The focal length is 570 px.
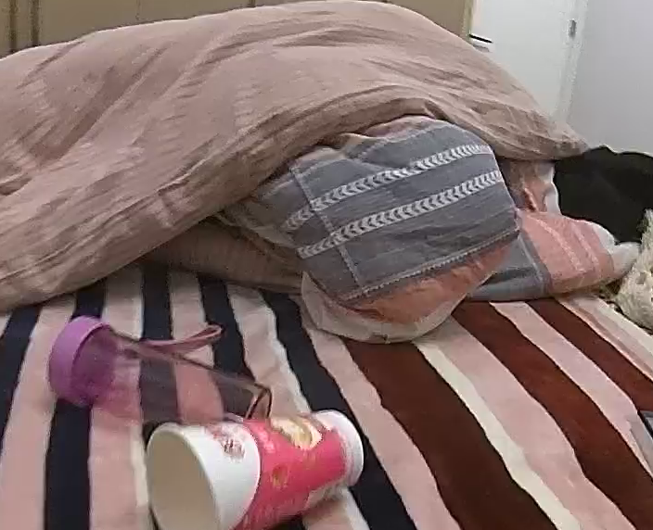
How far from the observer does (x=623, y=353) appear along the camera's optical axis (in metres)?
0.65

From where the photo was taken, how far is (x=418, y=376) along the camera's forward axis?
51.9 centimetres

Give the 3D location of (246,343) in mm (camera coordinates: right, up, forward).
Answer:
(-77, -75, 538)

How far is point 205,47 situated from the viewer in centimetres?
67.6

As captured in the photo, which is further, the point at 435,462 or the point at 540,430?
the point at 540,430

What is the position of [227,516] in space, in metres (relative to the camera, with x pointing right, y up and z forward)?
(-0.050, -0.129, 0.268)

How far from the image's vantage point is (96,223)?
562 millimetres

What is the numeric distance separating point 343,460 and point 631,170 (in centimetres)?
84.7

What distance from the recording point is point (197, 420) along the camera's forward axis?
0.38 meters

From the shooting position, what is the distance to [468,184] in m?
0.58

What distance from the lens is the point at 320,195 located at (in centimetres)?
58.2

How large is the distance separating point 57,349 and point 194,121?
0.32m

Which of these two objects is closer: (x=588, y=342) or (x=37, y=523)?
(x=37, y=523)

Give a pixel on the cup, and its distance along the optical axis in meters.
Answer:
[255, 482], 0.286 meters

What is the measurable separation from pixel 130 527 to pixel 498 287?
556 mm

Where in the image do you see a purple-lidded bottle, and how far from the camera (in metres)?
(142,372), 0.402 metres

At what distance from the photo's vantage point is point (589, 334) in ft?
2.21

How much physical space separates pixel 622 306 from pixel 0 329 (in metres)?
0.84

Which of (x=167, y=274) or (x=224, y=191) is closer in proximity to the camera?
(x=224, y=191)
